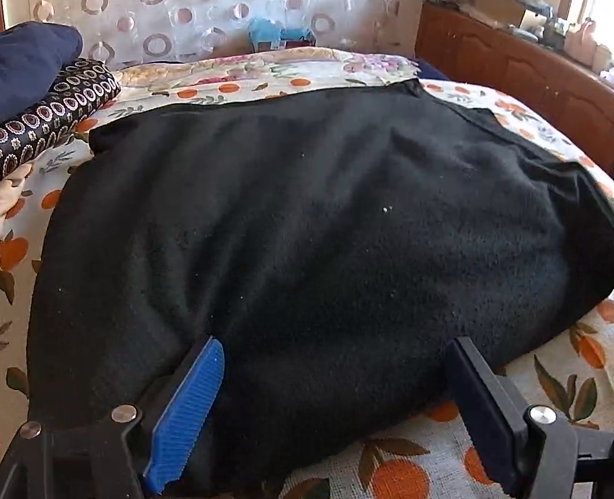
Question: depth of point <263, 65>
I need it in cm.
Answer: 108.4

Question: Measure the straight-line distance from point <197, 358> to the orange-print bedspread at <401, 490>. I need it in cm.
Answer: 8.0

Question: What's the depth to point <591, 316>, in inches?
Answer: 5.9

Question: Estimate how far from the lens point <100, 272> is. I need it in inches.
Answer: 4.7

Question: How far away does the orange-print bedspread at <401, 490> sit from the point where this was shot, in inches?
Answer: 3.8

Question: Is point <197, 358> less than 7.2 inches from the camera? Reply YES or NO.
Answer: YES

